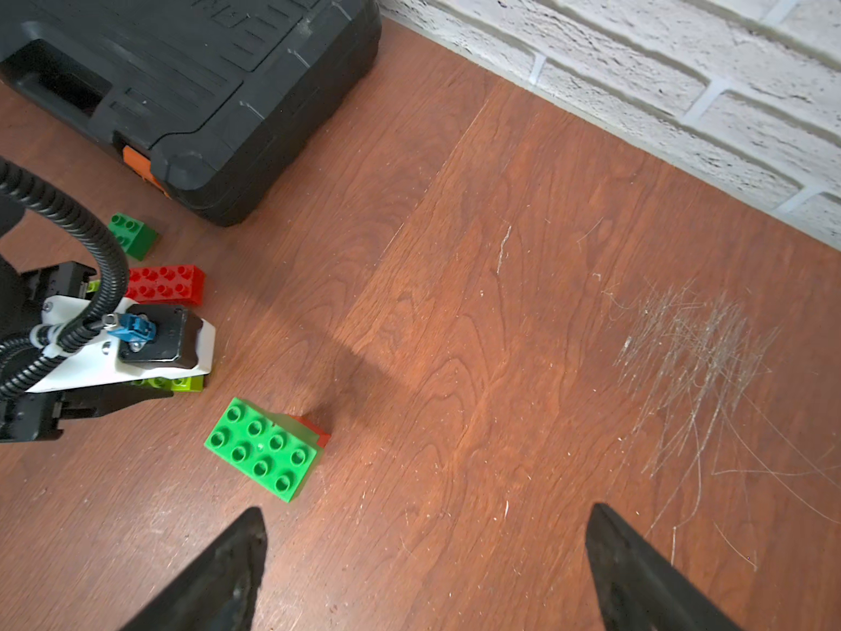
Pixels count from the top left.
Q1. gripper right or left of the red block at (154, 283)?
A1. right

Q2. Okay, so there's the red block at (154, 283). Is the green block at (274, 455) closer to the camera than that, or farther?
A2. closer

Q3. Based on the image, should the gripper go left or right to approach the green block at (274, 455)?
A3. left

Q4. Which way does the green block at (274, 455) have to go in the picture to reach the red block at (154, 283)? Up or down?
A4. up

